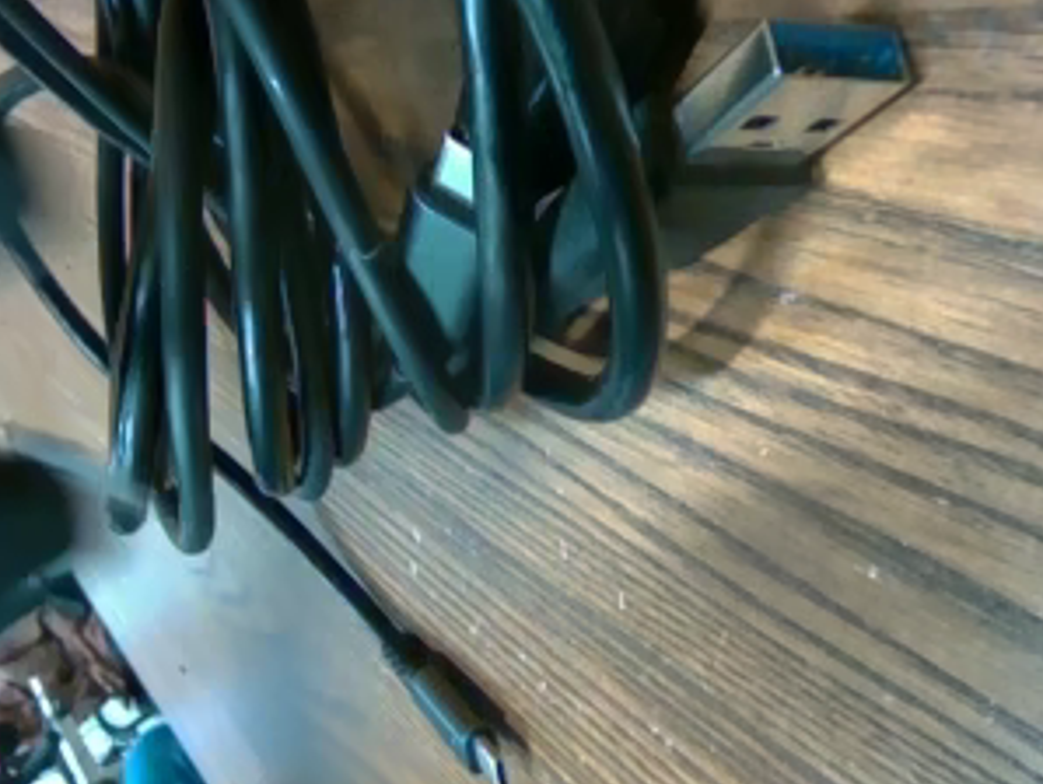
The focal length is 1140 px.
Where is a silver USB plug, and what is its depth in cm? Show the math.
Position in the image: (806, 78)
Endpoints: (687, 92), (901, 92)
Apparent span = 901 - 687 = 214 px
True span ≈ 1.5 cm
Distance = focal length × true span / apparent span = 1140 × 1.5 / 214 = 8.0 cm
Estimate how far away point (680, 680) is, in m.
0.14
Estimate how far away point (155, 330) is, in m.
0.12
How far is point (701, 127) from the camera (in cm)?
8.5
